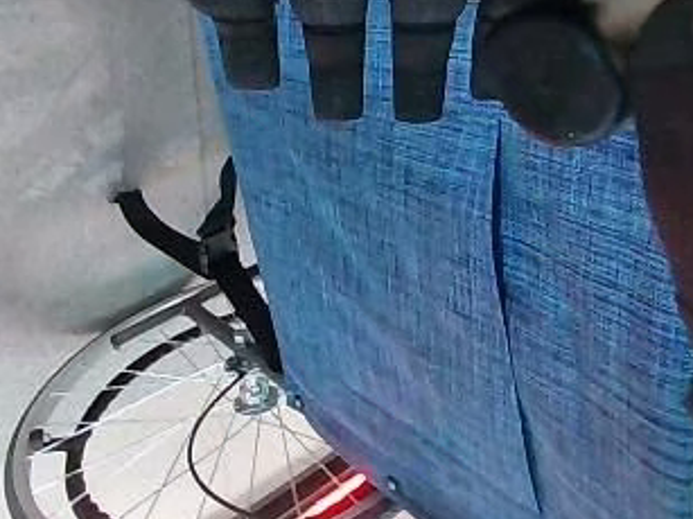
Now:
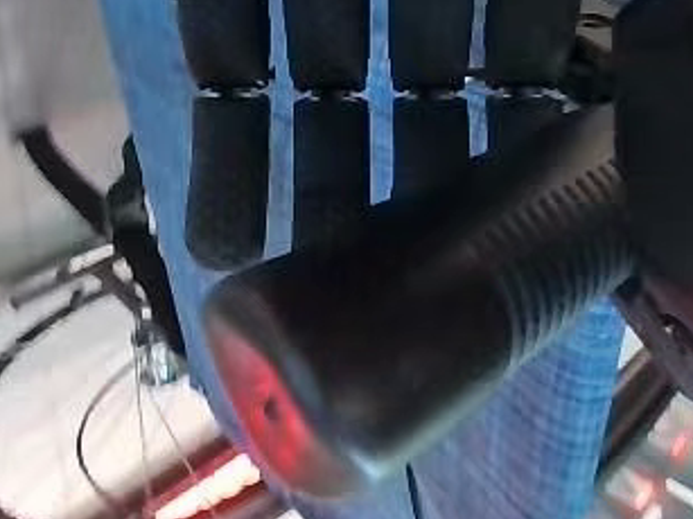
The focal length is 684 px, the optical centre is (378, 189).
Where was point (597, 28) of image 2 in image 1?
out of view
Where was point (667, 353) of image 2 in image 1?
on the gripper
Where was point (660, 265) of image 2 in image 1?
on the gripper
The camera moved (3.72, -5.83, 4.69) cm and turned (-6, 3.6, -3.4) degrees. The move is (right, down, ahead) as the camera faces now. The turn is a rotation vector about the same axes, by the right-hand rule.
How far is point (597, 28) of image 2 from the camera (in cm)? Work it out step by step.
Match in image 1: out of view, so can't triangulate
Depth by eye ≈ 12.7 cm
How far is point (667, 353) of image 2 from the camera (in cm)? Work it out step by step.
Match in image 1: it moves with the camera, so can't triangulate
Depth by eye ≈ 10.0 cm
